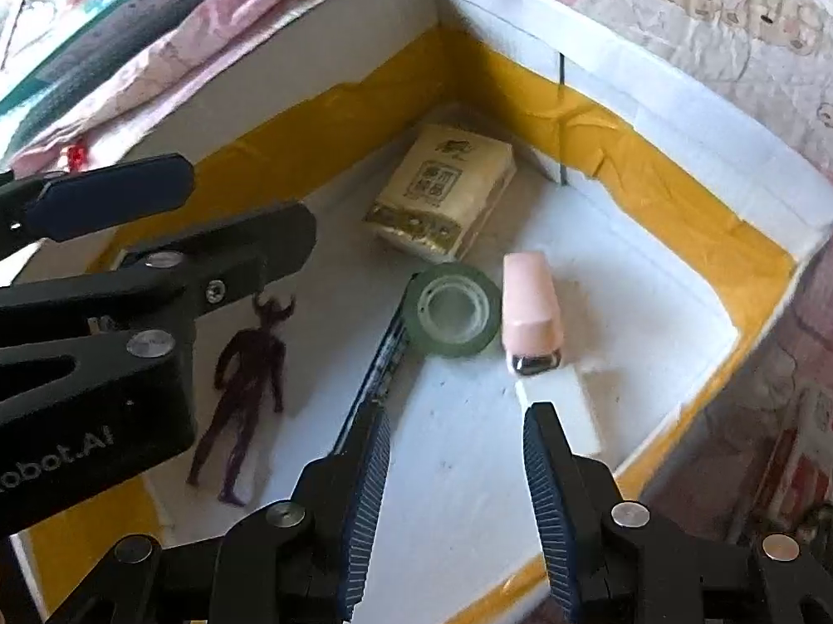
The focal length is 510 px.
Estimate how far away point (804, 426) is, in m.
0.18
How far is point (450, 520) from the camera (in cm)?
22.2
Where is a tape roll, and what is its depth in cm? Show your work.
Location: (454, 306)
Opposite edges: (451, 263), (451, 357)
Apparent size = 357 − 263 = 94 px
Actual size ≈ 4.7 cm
Distance = focal length × actual size / apparent size = 510 × 4.7 / 94 = 25.5 cm
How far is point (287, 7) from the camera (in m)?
0.42
